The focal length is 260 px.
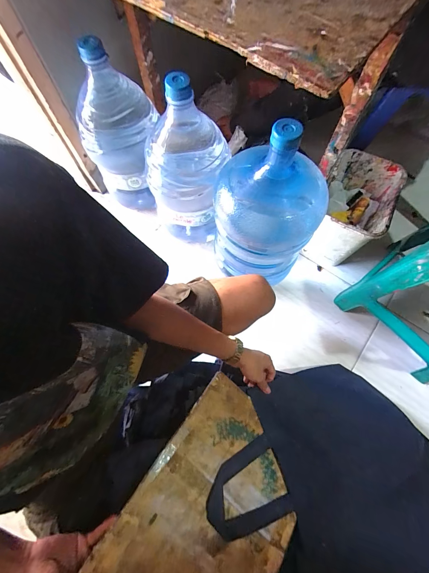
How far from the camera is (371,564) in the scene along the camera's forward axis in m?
0.525

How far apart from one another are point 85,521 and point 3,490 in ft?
0.621

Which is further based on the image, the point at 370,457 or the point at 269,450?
the point at 370,457

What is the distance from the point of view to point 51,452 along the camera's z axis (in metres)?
0.354

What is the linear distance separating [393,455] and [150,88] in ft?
3.984

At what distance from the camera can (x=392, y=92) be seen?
693mm

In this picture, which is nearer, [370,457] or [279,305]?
[370,457]

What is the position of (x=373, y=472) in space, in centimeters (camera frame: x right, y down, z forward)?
(36.7, 42.7, 59.4)

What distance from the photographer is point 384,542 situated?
0.538m

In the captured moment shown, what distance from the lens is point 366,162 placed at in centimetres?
78.8

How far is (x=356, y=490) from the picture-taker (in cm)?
56.8

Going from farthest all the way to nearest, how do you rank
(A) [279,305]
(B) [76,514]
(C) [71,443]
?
(A) [279,305]
(B) [76,514]
(C) [71,443]

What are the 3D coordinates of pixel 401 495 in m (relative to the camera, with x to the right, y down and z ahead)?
(0.419, 0.468, 0.578)

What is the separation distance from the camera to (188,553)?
0.420 meters

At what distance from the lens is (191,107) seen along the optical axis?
59.6 cm

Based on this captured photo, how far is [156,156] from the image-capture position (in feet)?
2.160

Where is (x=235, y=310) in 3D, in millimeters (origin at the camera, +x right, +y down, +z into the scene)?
(47, 53, 575)

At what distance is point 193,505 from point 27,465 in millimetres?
280

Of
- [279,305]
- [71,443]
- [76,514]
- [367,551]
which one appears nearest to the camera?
[71,443]

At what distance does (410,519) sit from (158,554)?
1.777ft

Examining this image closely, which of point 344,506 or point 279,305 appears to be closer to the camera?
point 344,506

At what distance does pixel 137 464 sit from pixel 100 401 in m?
0.170

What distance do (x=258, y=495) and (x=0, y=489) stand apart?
0.416 meters
